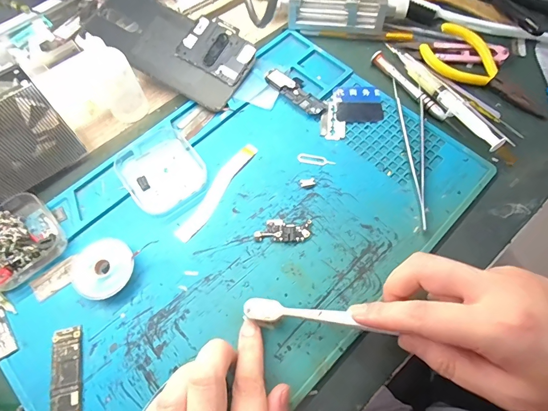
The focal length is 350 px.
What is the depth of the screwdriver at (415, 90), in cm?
33.2
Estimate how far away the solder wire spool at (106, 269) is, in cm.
27.0
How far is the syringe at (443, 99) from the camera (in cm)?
32.9
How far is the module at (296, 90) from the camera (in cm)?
33.8
